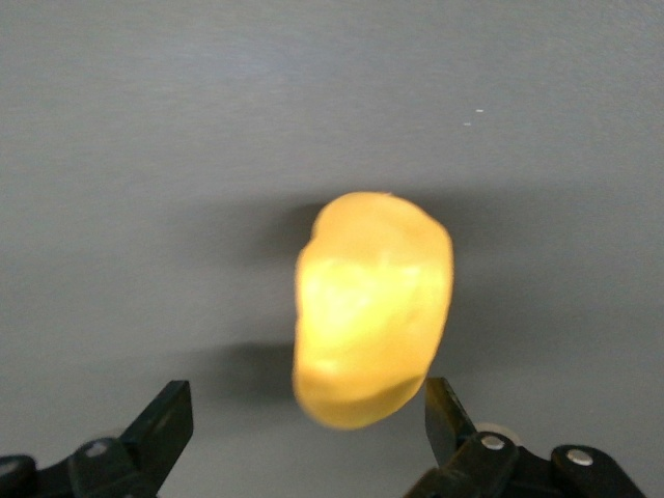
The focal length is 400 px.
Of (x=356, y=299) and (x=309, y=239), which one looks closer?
(x=356, y=299)

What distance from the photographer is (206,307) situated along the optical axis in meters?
0.189

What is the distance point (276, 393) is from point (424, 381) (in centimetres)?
7.4

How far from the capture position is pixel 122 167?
0.173 metres

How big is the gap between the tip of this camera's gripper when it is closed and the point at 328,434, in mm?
54

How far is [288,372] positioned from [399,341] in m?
0.078

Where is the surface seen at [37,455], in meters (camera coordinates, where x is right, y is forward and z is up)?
(-0.154, 0.206, -0.105)

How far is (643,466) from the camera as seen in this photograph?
217 millimetres

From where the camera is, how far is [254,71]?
0.164 meters

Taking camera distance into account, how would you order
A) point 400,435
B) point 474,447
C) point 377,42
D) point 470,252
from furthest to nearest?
point 400,435
point 470,252
point 377,42
point 474,447

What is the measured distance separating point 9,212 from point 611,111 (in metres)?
0.266

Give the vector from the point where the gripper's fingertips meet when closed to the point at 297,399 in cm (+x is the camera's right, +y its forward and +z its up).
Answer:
(-0.9, 3.8, -1.2)

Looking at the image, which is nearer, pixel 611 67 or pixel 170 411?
pixel 170 411

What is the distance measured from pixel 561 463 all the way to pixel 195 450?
0.178 metres

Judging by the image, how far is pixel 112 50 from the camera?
16.1 centimetres

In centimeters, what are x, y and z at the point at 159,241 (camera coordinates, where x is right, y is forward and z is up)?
(-7.9, 18.1, 0.6)

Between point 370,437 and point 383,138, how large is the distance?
150mm

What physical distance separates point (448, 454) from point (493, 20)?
0.164 meters

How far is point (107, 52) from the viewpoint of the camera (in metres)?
0.161

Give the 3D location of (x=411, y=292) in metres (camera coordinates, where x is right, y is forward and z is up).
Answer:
(0.026, 0.140, -0.013)

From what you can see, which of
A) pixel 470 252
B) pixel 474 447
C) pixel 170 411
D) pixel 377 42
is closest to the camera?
pixel 474 447

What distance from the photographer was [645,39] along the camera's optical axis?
6.50 inches

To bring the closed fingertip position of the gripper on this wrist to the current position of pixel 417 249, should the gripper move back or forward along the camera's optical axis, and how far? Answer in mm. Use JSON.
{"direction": "back", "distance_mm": 22}

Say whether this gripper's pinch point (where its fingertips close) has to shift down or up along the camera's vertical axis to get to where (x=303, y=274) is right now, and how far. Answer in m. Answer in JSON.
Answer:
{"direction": "up", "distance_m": 0.055}

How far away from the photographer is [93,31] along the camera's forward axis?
0.159 m

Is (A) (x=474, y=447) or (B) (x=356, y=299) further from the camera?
(B) (x=356, y=299)

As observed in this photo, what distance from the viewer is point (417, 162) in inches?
6.91
